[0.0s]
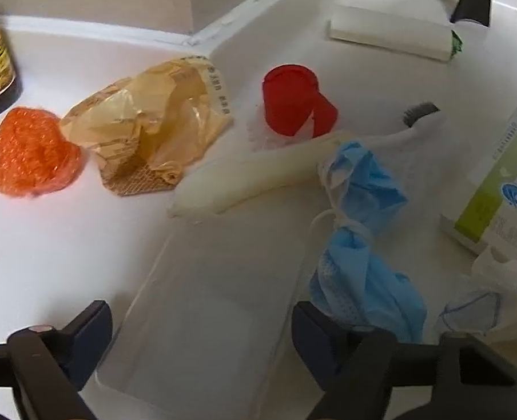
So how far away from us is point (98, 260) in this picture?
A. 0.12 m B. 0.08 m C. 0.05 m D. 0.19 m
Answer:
D
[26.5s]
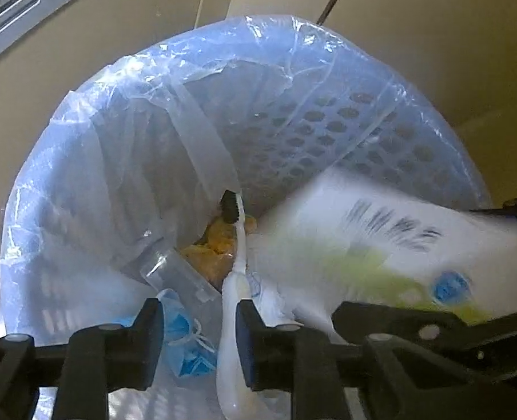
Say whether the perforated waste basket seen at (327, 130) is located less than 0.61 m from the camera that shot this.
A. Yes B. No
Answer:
A
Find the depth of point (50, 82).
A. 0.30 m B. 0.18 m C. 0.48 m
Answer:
B
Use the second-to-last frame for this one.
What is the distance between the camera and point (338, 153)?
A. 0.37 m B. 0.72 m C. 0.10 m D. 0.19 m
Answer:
D
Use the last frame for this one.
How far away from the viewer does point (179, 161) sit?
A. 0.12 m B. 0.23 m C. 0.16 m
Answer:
B
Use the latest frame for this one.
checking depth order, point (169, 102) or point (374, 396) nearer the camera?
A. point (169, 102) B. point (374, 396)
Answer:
B
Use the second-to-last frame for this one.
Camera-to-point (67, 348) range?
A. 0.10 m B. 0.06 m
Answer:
A
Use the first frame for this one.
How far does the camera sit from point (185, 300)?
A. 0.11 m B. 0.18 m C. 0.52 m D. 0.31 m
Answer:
B
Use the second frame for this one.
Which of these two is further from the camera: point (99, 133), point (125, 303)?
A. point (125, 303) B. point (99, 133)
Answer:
A
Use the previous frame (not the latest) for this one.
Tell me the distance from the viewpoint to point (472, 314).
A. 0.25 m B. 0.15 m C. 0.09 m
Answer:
B
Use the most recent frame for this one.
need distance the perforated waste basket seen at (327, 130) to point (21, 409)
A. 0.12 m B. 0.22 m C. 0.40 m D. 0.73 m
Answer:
B
